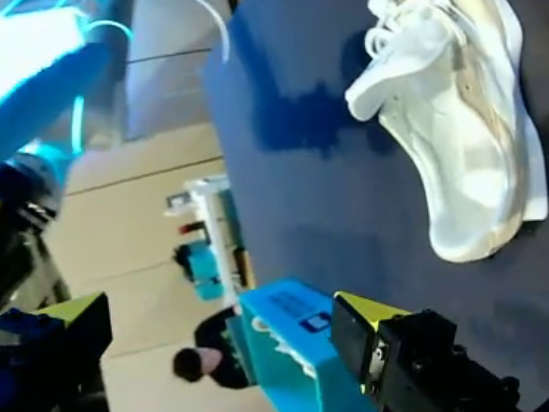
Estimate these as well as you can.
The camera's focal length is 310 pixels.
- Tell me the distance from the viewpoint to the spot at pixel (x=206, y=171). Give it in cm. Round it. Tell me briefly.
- The camera sees the spot at pixel (x=206, y=171) at a depth of 227 cm.
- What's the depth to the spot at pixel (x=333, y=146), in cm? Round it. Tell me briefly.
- The distance from the camera to the spot at pixel (x=333, y=146) is 47 cm.
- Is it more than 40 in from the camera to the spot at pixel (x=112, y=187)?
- yes
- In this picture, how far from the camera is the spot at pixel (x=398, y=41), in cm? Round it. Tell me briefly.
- The camera sees the spot at pixel (x=398, y=41) at a depth of 15 cm.
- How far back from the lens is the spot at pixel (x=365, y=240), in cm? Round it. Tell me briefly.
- The spot at pixel (x=365, y=240) lies at roughly 46 cm from the camera.
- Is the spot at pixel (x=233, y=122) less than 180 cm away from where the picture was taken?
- yes
